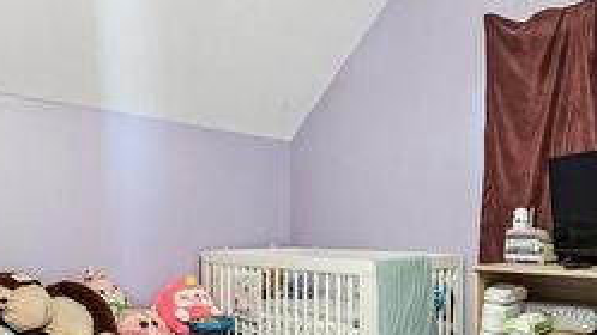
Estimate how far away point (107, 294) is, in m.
2.756
